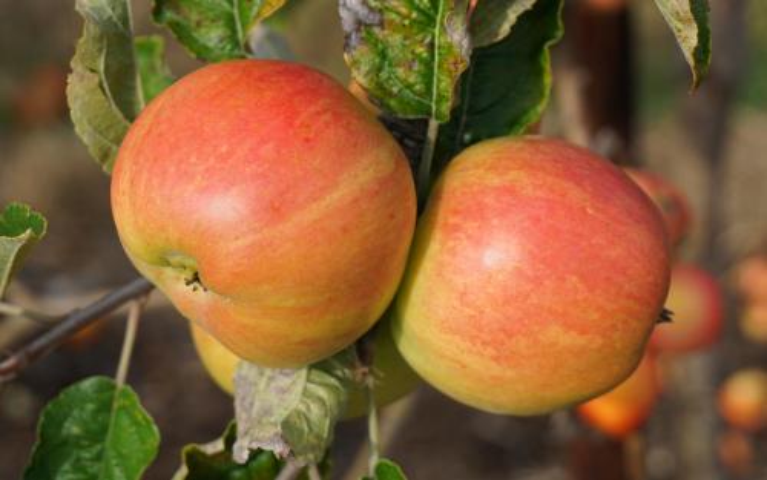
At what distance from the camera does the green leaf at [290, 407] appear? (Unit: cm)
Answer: 40.3
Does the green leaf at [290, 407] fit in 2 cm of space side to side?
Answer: Nope
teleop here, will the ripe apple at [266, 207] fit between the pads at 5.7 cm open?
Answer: Nope
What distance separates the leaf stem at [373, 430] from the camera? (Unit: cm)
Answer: 41.9
